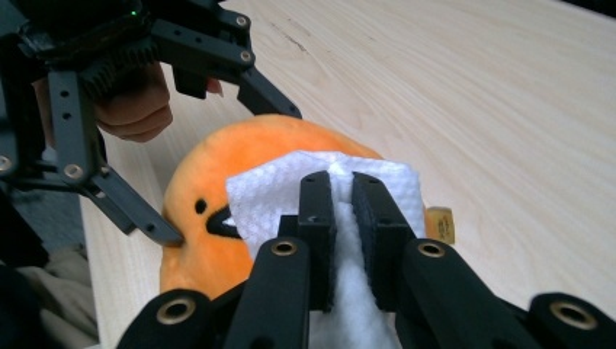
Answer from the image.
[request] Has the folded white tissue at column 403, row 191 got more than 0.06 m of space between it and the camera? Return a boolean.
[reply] True
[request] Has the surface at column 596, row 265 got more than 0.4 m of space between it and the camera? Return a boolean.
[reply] False
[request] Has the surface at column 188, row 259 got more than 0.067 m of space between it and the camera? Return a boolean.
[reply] True
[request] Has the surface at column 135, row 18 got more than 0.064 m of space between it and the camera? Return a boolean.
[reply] True
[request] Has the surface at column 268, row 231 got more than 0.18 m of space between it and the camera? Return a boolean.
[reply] False
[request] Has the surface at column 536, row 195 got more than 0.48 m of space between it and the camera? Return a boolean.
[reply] False
